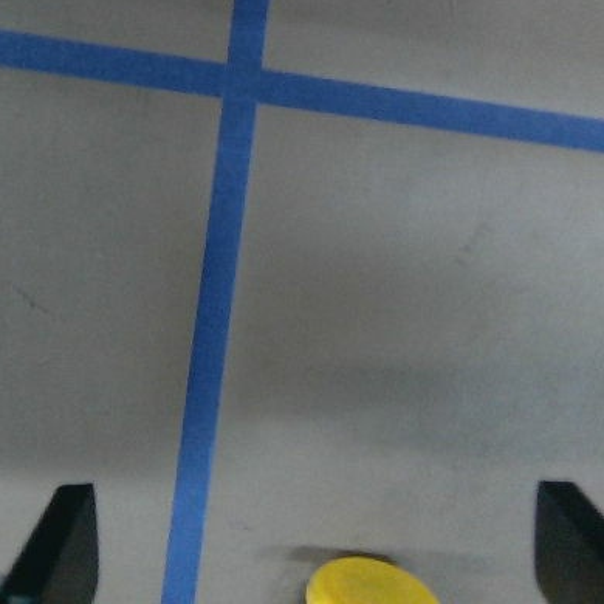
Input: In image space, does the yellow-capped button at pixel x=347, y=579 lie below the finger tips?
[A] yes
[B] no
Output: [A] yes
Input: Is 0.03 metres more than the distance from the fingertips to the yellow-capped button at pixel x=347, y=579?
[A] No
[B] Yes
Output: [A] No
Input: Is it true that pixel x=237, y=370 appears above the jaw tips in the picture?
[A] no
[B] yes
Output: [B] yes
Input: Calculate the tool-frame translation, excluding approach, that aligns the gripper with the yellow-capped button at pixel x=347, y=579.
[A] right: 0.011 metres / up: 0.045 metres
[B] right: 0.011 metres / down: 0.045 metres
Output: [B] right: 0.011 metres / down: 0.045 metres
